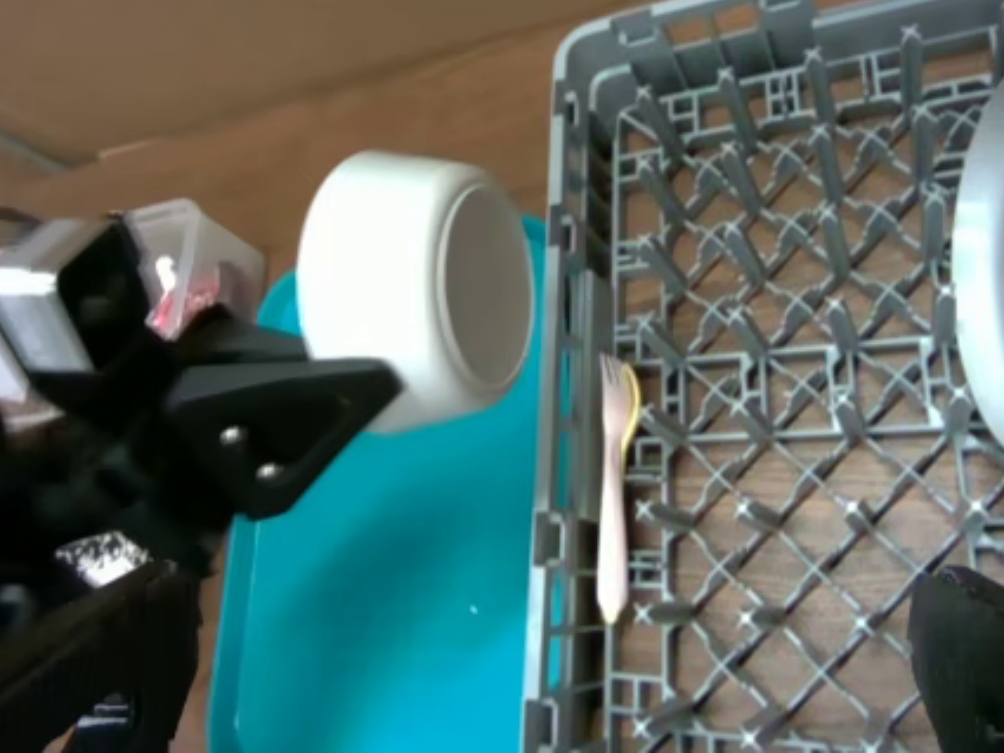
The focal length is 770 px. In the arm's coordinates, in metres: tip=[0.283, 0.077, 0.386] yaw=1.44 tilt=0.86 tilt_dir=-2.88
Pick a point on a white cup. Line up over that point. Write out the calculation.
White cup: pixel (414, 272)
Going straight down, the gripper lands at: (833, 604)
Gap right in the picture ≈ -0.105 m
Gap up in the picture ≈ 0.109 m
Picture right, in the arm's axes = (cos(yaw), sin(yaw)) = (cos(1.44), sin(1.44)) = (0.130, 0.991)
Picture up, in the arm's axes = (-sin(yaw), cos(yaw)) = (-0.991, 0.130)
Move = gap right × picture right + gap up × picture up = -0.105 × (0.130, 0.991) + 0.109 × (-0.991, 0.130) = (-0.122, -0.090) m
Goal = tip + move = (0.283, 0.077) + (-0.122, -0.090) = (0.161, -0.013) m
Distance to move = √((-0.122)² + (-0.090)²) = 0.152 m
Lined up to begin with (within 0.02 m)? 0.152 ≥ 0.02, so no
